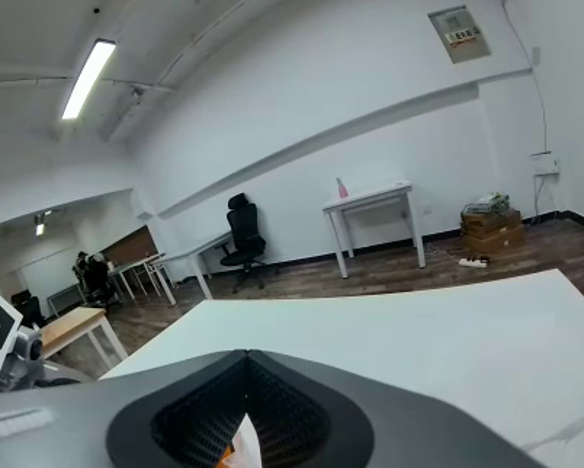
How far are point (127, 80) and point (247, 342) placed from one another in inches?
119.57

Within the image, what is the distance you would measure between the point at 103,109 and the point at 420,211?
13.043 ft

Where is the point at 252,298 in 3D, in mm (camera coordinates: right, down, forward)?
(-391, 651, 2122)

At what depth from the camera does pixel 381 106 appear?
5.678ft

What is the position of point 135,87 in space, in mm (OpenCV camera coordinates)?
(-1656, -1678, 1831)

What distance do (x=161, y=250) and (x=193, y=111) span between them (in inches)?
90.36

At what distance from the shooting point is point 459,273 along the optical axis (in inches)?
54.09

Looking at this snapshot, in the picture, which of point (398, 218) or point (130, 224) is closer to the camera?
point (398, 218)

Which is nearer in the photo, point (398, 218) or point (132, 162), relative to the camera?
point (398, 218)

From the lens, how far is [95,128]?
2.38m

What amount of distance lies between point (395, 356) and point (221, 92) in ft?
8.95

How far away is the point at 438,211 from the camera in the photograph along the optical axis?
74.10 inches

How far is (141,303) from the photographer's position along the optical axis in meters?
3.09

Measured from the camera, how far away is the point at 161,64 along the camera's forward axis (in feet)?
6.29

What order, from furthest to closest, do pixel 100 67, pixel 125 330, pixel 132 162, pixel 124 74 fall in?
pixel 132 162
pixel 125 330
pixel 124 74
pixel 100 67

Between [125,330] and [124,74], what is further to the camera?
[125,330]

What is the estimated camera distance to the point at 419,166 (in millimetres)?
1833

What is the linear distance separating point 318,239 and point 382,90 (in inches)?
60.61

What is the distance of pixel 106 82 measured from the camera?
1.61 metres

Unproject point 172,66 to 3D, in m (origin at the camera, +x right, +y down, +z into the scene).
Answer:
(-1.213, -1.857, 1.849)

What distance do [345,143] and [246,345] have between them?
6.661 ft

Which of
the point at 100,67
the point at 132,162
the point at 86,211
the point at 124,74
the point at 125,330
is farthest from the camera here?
the point at 86,211

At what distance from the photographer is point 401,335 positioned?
0.920 ft
